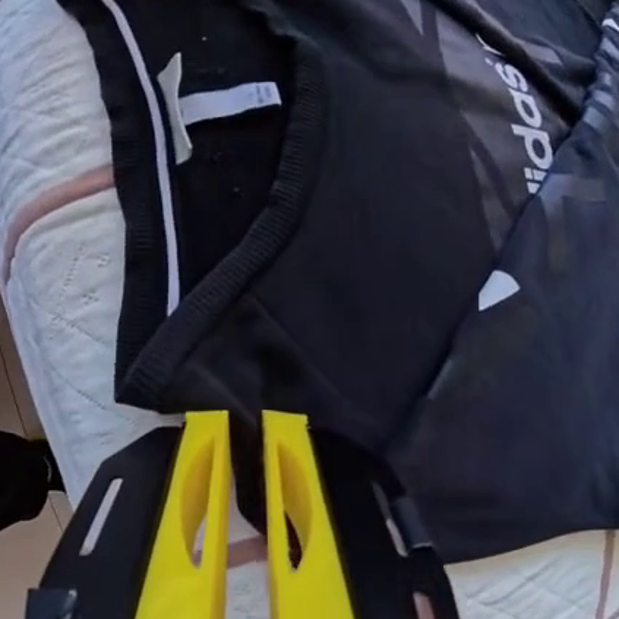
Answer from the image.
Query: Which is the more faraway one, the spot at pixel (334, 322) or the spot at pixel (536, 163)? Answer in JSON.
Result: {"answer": "spot at pixel (536, 163)"}
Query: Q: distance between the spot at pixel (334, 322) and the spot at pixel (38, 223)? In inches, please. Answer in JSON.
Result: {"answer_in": 4.9}
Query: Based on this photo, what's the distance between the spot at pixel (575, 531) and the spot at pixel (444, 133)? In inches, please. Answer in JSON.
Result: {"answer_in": 8.2}
